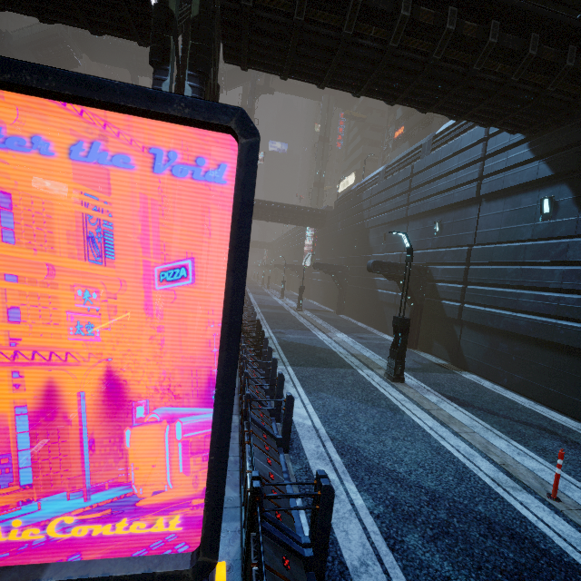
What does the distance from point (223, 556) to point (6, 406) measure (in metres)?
4.21

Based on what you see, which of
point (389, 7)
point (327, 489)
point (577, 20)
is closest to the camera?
point (327, 489)

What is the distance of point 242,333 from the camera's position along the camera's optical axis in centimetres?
1162

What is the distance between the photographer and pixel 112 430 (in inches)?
243

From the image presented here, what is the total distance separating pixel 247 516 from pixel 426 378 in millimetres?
10533

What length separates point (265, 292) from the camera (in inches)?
1818

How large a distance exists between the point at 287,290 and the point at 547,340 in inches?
1845

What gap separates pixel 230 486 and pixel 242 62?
441 inches

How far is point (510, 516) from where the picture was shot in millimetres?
4996

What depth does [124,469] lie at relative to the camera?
511 cm

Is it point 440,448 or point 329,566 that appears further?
point 440,448

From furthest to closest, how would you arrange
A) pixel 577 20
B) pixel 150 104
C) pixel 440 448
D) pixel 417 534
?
pixel 577 20 > pixel 440 448 > pixel 417 534 > pixel 150 104

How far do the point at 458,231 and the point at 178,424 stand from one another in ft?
51.0

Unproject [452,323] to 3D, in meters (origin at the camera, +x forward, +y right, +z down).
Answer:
(15.05, 8.39, 1.72)

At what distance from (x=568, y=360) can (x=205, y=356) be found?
12.9 metres

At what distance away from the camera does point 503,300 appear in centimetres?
1211

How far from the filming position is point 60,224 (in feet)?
22.9

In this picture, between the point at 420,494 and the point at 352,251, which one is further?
the point at 352,251

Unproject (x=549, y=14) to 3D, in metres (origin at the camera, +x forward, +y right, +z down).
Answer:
(8.09, 7.22, -7.68)

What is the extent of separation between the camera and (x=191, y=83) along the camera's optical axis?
714 cm

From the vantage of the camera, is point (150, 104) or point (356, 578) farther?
point (356, 578)

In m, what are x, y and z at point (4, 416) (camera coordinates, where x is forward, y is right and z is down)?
(4.78, -4.70, 2.07)

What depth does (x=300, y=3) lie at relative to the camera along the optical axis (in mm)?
7234
